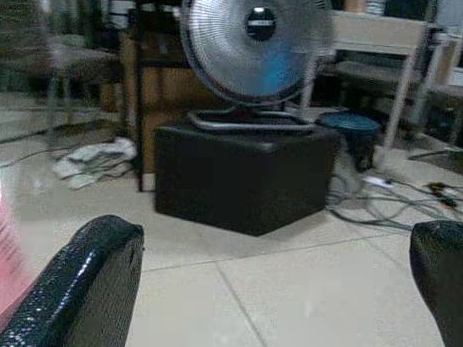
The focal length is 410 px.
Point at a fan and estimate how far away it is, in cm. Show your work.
Pixel: (257, 32)
Edge pixels: (184, 48), (331, 48)
Apparent span = 331 − 184 = 147 px
Physical span ≈ 43.9 cm
Distance = focal length × physical span / apparent span = 410 × 43.9 / 147 = 122.4 cm
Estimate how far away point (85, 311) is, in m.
0.07
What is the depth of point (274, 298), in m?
1.02
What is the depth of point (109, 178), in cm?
154.2
